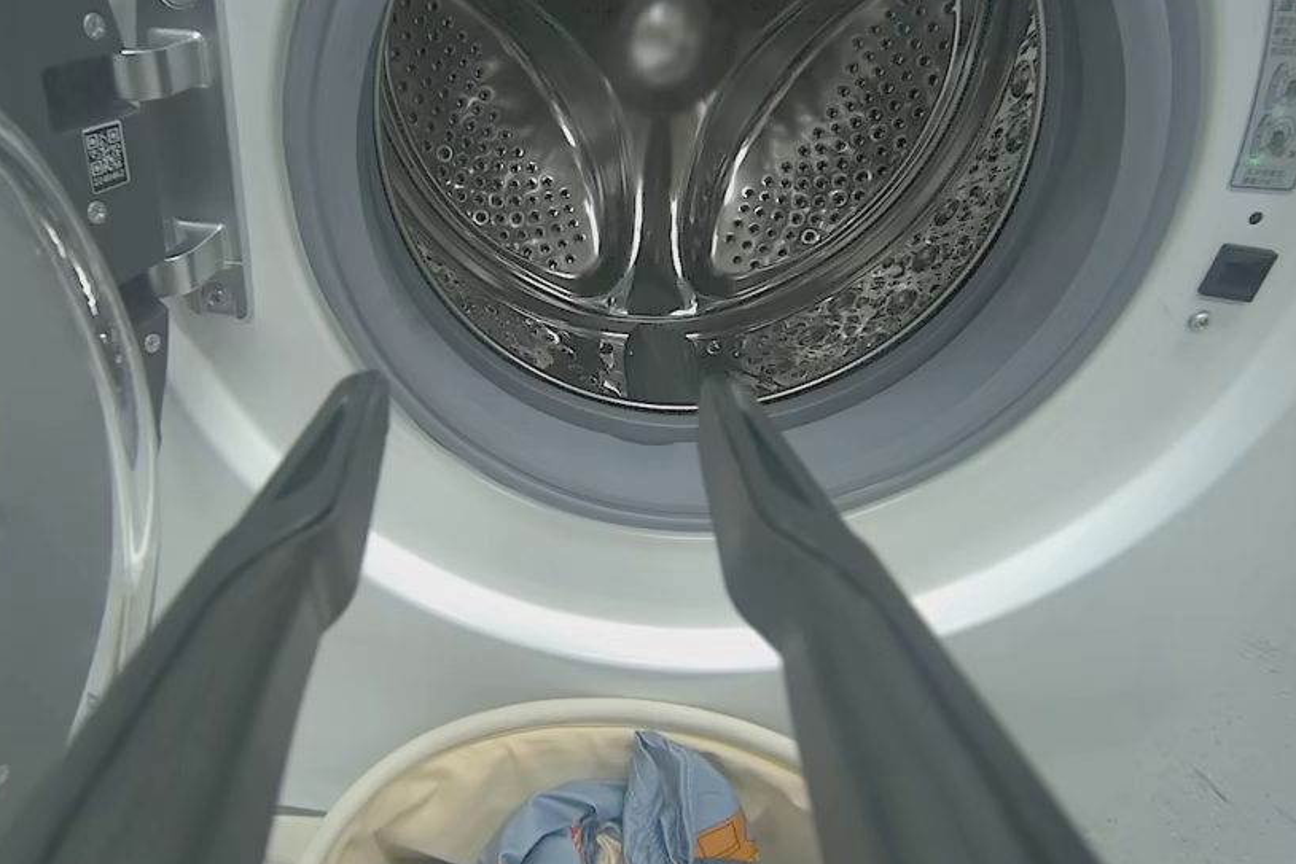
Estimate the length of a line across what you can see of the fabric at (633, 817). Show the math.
Physical size ≈ 12.1 cm
Opposite edges: (508, 817), (744, 817)
Size in pixels = 744 - 508 = 236 px
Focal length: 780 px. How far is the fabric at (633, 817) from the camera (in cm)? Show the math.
Distance from the camera = focal length × physical size / size in pixels = 780 × 12.1 / 236 = 40.0 cm
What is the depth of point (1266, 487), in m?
0.318
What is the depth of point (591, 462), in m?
0.382
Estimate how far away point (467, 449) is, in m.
0.360
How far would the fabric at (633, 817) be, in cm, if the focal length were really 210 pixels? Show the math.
Distance from the camera = focal length × physical size / size in pixels = 210 × 12.1 / 236 = 10.8 cm
